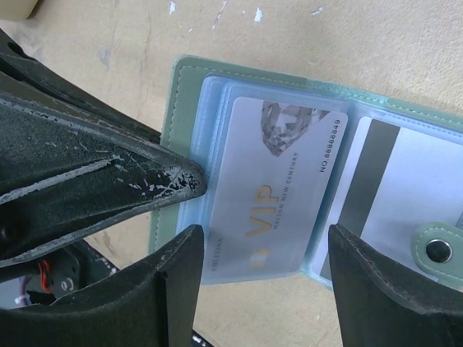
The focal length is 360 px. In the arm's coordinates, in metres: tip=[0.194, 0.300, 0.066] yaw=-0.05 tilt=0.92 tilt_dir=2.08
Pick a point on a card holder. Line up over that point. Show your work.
Card holder: pixel (450, 247)
Spot straight below the gripper: (289, 222)
Offset right in the picture ≈ 0.065 m
Offset up in the picture ≈ -0.006 m
Picture right, in the arm's axes = (cos(yaw), sin(yaw)) = (cos(-0.05), sin(-0.05)) = (0.999, -0.050)
Picture up, in the arm's axes = (-sin(yaw), cos(yaw)) = (0.050, 0.999)
Move = offset right · picture right + offset up · picture up = 0.065 · (0.999, -0.050) + (-0.006) · (0.050, 0.999) = (0.065, -0.009) m
Goal = tip + move = (0.194, 0.300) + (0.065, -0.009) = (0.259, 0.291) m
Distance to move = √(0.065² + (-0.009)²) = 0.066 m
Lined up already (within 0.02 m)? 0.066 ≥ 0.02, so no
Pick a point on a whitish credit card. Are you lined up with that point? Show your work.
Whitish credit card: pixel (283, 136)
Spot straight below the gripper: (289, 222)
Offset right in the picture ≈ 0.005 m
Offset up in the picture ≈ 0.039 m
Picture right, in the arm's axes = (cos(yaw), sin(yaw)) = (cos(-0.05), sin(-0.05)) = (0.999, -0.050)
Picture up, in the arm's axes = (-sin(yaw), cos(yaw)) = (0.050, 0.999)
Move = offset right · picture right + offset up · picture up = 0.005 · (0.999, -0.050) + 0.039 · (0.050, 0.999) = (0.007, 0.039) m
Goal = tip + move = (0.194, 0.300) + (0.007, 0.039) = (0.201, 0.339) m
Distance to move = √(0.007² + 0.039²) = 0.040 m
Lined up (within 0.02 m)? 0.040 ≥ 0.02, so no
